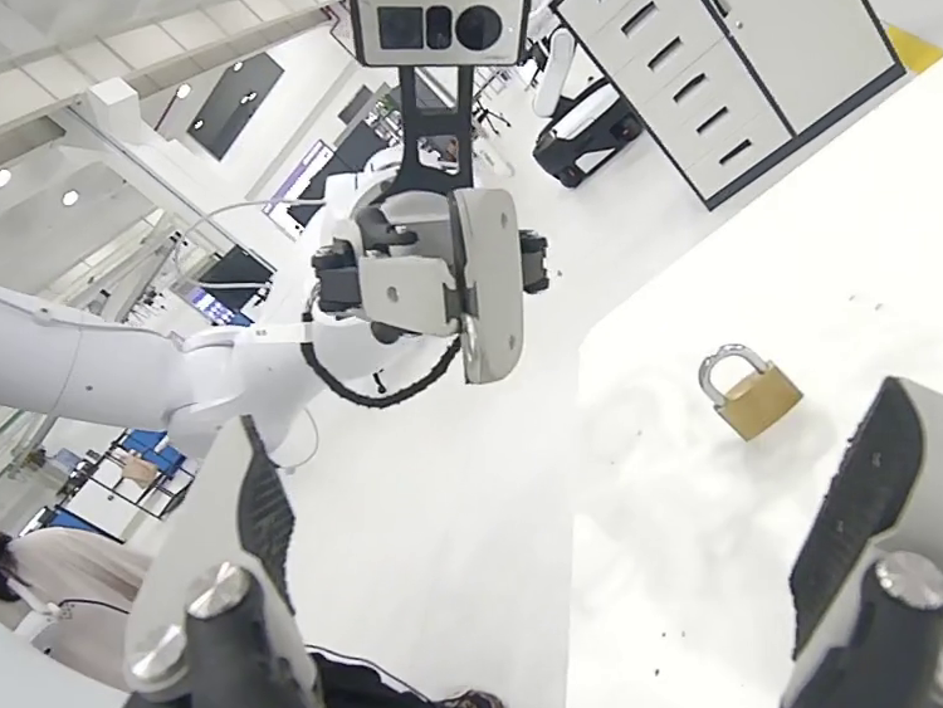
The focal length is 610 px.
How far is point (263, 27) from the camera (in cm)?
527.0
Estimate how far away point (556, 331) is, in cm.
264.7
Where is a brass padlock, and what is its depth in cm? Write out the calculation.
Location: (765, 396)
Edges: (719, 411), (771, 363)
Size in the image = sqrt((771 - 719)**2 + (411 - 363)**2) = 71 px
Real size ~ 4.1 cm
Distance from the camera = focal length * real size / size in the image = 610 * 4.1 / 71 = 35.2 cm
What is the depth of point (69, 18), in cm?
421.6
